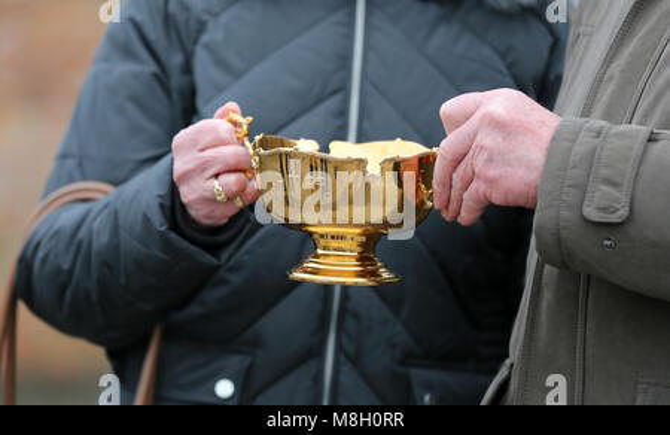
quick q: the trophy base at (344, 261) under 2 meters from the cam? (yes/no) yes
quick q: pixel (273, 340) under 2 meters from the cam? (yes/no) yes
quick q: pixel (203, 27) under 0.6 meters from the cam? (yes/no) no
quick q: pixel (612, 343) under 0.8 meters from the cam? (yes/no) no
